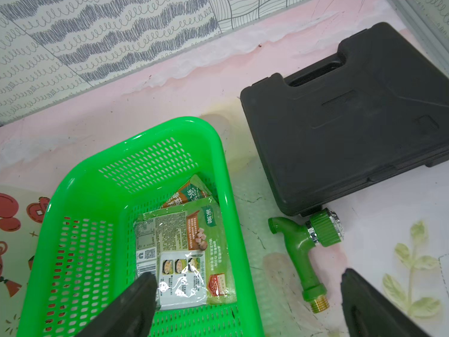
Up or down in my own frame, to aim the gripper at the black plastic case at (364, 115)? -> up
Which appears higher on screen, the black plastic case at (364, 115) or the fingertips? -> the black plastic case at (364, 115)
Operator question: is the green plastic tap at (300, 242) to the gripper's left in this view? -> no
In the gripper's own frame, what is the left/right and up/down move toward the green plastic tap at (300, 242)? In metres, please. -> 0.06 metres to the right, 0.10 metres down
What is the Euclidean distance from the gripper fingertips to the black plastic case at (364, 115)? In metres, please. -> 0.22 metres
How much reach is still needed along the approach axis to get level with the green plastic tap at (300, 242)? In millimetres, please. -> 116 millimetres
